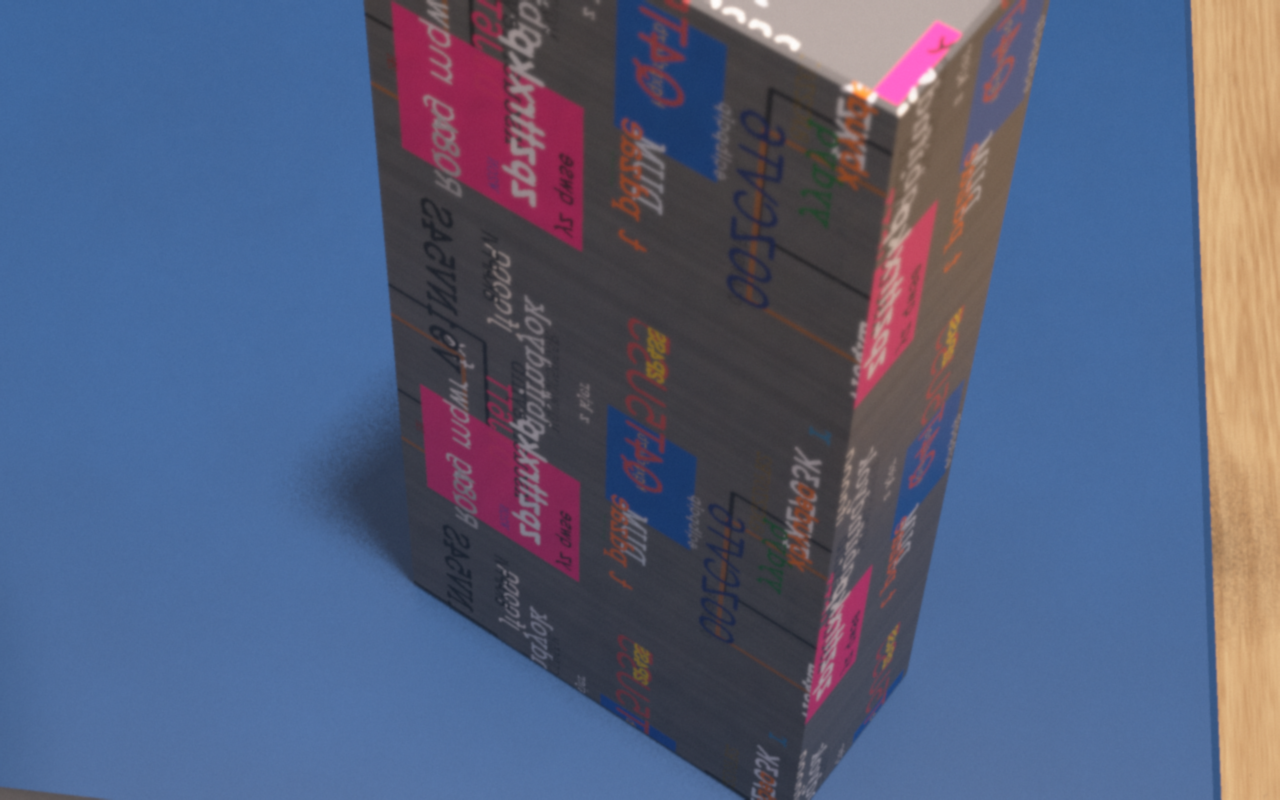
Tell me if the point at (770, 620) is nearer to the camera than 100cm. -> yes
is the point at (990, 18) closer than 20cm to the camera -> no
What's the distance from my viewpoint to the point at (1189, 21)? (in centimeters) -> roughly 59.8cm
